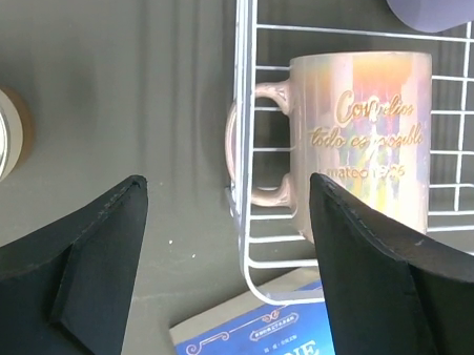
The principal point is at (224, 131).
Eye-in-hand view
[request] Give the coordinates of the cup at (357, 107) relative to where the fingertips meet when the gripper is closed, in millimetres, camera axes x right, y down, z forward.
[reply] (72, -32, 75)
